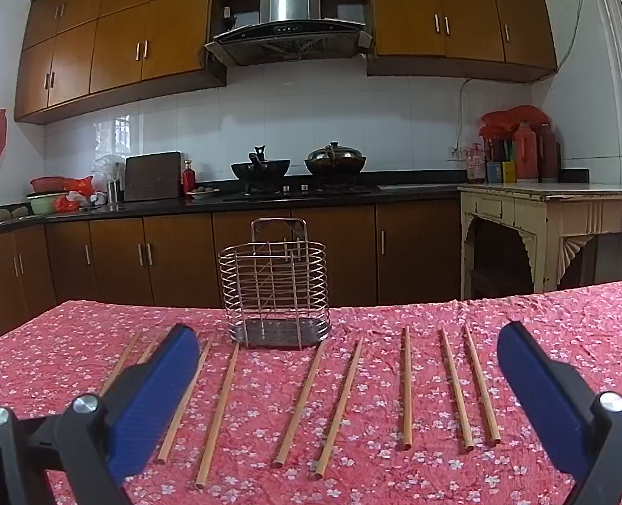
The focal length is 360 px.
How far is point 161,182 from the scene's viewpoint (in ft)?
6.950

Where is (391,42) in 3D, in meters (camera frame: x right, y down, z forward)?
(0.392, -1.074, 1.599)

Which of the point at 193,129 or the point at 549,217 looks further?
the point at 193,129

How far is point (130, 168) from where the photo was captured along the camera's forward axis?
6.992 ft

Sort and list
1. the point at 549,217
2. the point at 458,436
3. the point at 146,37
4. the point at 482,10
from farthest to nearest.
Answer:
the point at 146,37, the point at 482,10, the point at 549,217, the point at 458,436

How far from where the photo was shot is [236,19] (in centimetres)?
196.2

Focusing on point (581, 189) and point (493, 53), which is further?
point (493, 53)

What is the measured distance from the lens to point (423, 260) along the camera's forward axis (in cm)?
162.4

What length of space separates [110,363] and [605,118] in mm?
2051

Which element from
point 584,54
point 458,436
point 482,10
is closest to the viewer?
point 458,436

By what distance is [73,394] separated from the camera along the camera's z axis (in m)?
0.344

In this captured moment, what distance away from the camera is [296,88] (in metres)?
2.036

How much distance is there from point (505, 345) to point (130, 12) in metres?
2.423

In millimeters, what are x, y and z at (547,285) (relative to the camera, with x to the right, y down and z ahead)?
(621, 97, 811)

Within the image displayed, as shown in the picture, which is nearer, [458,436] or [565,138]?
[458,436]

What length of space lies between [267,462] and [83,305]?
570mm

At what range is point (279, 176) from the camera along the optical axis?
1.824m

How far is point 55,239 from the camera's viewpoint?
1.730m

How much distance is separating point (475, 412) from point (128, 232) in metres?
1.777

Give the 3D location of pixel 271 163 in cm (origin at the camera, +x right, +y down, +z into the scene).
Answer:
(-19.8, -43.4, 174.8)

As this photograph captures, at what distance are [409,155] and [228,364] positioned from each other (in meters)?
1.911

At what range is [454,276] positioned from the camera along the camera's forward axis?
163.1 centimetres

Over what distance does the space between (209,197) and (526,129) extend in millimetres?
1784
